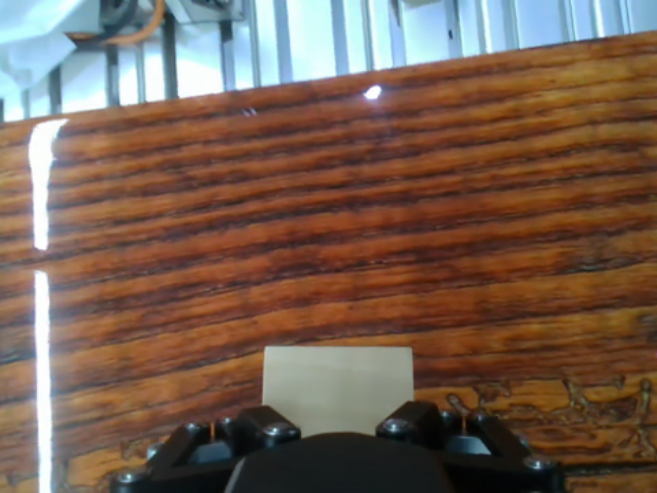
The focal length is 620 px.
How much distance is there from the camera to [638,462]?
1.307 feet

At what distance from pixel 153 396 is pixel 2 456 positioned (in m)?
0.103

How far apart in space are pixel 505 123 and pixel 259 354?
0.229 metres

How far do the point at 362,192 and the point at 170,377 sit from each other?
0.579 feet

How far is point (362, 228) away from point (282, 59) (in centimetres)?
13.0

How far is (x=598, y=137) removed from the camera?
419 millimetres

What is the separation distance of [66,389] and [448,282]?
26.0 cm

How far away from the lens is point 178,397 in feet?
1.345

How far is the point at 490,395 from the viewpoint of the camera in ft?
1.329

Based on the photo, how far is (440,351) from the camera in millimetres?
408

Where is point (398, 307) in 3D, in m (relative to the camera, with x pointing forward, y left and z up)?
(0.412, -0.047, -0.041)

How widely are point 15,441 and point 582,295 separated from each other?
0.383 metres

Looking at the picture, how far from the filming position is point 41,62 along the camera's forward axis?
1.408ft

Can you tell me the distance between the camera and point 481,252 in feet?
1.358

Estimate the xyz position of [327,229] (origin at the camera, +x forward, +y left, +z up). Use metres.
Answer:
(0.418, 0.000, 0.012)

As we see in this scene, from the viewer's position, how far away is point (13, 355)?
0.415 meters

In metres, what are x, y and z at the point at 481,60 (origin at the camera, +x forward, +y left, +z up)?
(0.426, -0.106, 0.129)

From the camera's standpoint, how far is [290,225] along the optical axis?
0.419m
